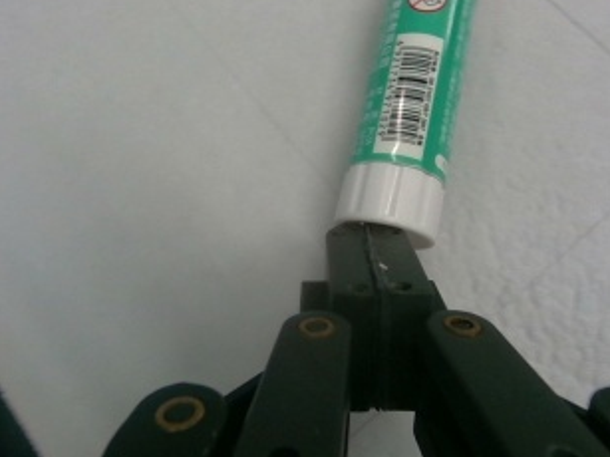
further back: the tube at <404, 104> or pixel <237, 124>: Pixel <237, 124>
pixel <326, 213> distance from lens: 13 centimeters
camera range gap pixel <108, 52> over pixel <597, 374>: 3 centimeters
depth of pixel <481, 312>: 12 centimeters
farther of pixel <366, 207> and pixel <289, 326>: Pixel <366, 207>
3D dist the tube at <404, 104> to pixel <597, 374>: 9 centimeters
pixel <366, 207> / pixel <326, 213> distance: 3 centimeters
